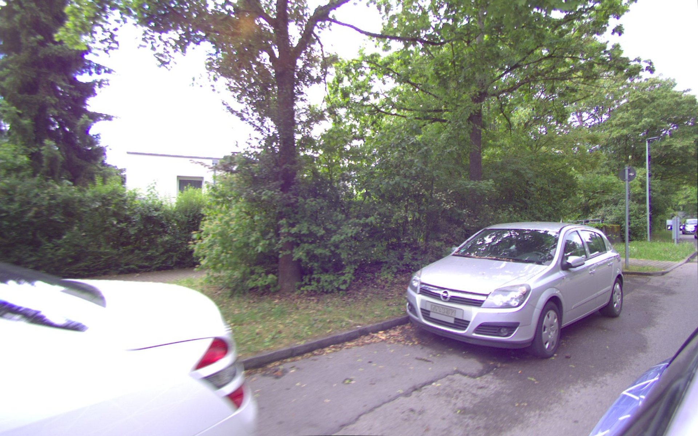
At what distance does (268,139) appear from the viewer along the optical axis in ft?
21.3

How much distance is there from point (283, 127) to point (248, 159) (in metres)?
1.15

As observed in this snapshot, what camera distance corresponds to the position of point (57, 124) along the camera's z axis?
10.1 meters

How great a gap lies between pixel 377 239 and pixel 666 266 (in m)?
9.10

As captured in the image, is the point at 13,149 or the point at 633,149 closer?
the point at 13,149

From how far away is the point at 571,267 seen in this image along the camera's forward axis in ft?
14.5

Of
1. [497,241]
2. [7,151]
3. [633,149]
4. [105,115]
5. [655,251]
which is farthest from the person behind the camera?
[633,149]

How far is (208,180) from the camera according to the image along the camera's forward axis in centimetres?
710

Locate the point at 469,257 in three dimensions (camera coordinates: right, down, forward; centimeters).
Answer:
(172, 57, 496)

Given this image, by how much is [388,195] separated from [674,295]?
19.1 feet

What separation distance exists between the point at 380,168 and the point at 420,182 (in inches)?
51.0

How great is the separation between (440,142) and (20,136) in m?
9.91

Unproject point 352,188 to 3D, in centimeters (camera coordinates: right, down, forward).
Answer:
(17, -51, 762)

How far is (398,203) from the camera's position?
738 cm

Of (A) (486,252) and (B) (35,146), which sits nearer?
(A) (486,252)

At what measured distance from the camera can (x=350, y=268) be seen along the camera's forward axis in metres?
7.09

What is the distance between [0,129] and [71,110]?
166cm

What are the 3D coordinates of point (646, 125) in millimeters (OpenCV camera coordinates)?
(18246, -5137, 21752)

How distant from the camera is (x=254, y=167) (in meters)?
6.74

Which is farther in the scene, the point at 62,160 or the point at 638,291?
the point at 62,160

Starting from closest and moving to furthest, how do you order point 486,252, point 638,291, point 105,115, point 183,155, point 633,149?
point 486,252 → point 638,291 → point 105,115 → point 183,155 → point 633,149

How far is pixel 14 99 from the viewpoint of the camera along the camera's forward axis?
351 inches

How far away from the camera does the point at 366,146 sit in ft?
26.8
